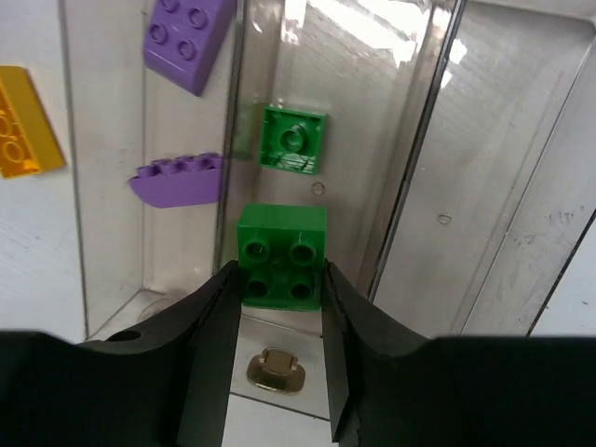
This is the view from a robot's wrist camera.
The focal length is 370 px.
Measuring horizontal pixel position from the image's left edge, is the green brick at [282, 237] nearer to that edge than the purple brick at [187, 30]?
No
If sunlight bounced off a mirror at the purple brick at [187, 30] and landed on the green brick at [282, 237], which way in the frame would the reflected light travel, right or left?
Right
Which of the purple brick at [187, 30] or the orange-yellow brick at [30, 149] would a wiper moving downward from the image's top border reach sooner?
The purple brick
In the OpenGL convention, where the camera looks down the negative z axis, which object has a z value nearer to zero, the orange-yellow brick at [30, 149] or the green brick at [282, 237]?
The green brick
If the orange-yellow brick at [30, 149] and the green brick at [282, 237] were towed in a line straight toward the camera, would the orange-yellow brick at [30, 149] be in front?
No
